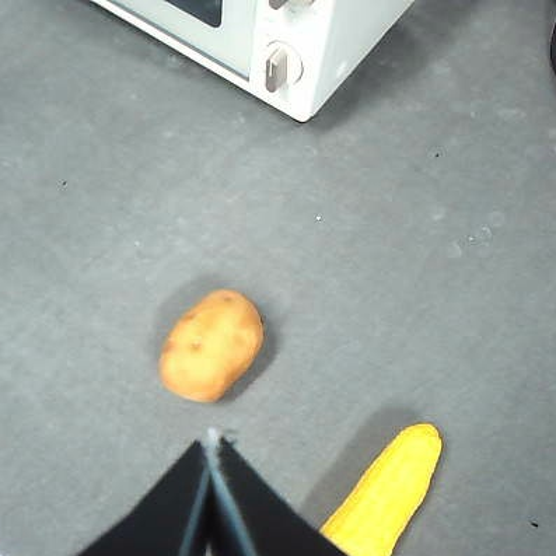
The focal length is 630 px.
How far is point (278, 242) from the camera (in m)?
0.54
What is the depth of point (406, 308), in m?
0.52
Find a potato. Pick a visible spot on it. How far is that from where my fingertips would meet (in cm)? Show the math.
Where the fingertips would meet: pixel (212, 455), depth ≈ 13.4 cm
Potato: pixel (216, 342), depth ≈ 44.6 cm
Forward = object depth - fingertip depth = 44.6 - 13.4 = 31.2 cm
Right of the fingertips ≈ 0.3 cm
Down from the fingertips ≈ -2.0 cm
Total distance = √(forward² + right² + down²) = √(31.2² + 0.3² + (-2.0)²) = 31.3 cm
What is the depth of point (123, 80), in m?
0.61
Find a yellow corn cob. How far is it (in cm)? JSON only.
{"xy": [374, 514], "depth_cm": 41.2}
